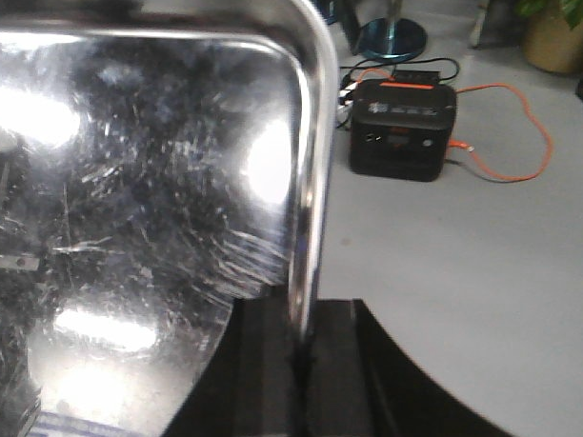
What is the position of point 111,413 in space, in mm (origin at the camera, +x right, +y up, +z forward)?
(-61, -66, 163)

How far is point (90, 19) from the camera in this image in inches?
7.61

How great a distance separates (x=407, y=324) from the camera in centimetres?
125.0

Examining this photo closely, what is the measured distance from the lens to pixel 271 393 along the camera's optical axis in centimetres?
9.4

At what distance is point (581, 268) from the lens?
145.2 centimetres

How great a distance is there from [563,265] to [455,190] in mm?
383

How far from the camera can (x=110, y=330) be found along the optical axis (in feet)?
0.516

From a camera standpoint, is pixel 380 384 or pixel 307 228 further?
pixel 307 228

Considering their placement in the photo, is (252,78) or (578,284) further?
(578,284)

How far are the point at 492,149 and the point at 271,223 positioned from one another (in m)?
1.621

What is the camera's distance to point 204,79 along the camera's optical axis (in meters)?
0.165

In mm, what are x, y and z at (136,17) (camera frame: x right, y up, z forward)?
(-61, 80, 187)

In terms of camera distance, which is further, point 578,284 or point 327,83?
point 578,284

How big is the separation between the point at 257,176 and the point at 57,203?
0.244 ft

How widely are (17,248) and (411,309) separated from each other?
119.0cm

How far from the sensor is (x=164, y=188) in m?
0.158

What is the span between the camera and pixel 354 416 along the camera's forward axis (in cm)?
8.9

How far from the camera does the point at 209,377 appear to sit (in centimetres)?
9.5

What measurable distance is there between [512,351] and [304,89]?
116.3cm

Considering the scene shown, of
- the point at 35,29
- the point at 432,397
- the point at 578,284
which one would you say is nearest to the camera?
the point at 432,397

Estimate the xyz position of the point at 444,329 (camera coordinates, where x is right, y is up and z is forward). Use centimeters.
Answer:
(38.4, -28.0, 120.0)

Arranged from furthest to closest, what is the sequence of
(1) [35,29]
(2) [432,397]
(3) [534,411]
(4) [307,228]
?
(3) [534,411]
(1) [35,29]
(4) [307,228]
(2) [432,397]

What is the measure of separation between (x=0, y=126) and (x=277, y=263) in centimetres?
12.5
